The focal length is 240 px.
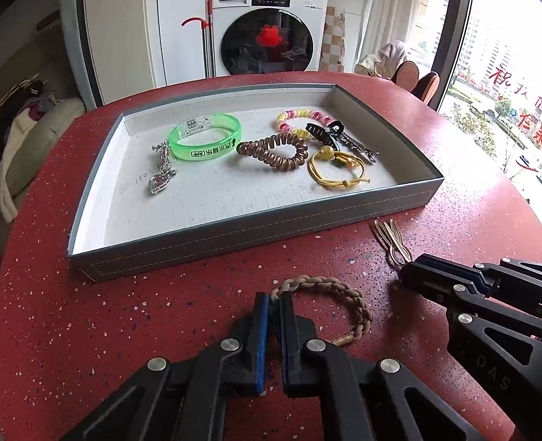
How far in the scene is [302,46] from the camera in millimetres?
1037

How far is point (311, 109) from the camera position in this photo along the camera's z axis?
0.979 ft

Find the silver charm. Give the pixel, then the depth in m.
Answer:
(159, 168), 0.203 m

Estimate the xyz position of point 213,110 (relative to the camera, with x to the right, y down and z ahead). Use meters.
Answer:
(-0.072, -0.140, 0.271)

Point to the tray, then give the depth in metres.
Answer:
(234, 244), 0.144 metres

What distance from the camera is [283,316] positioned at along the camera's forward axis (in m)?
0.097

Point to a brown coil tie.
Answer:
(272,154)

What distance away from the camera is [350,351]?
0.371ft

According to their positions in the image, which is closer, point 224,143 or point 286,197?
point 286,197

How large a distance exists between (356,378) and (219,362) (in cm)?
4.6

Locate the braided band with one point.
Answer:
(348, 297)

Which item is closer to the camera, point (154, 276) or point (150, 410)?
point (150, 410)

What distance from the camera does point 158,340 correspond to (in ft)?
0.370

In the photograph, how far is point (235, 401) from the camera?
9.5 cm

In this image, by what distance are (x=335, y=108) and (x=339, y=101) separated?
0.013 meters

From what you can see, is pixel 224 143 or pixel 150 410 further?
pixel 224 143

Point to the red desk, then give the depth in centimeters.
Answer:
(119, 320), 11.7 centimeters

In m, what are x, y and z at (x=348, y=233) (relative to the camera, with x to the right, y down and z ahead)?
(0.057, 0.009, 0.167)

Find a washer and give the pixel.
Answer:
[268, 33]

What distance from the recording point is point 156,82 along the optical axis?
0.809 m

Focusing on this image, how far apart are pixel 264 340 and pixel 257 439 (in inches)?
2.55

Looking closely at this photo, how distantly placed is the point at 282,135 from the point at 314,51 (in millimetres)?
1277

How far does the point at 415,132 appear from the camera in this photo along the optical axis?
0.974 ft
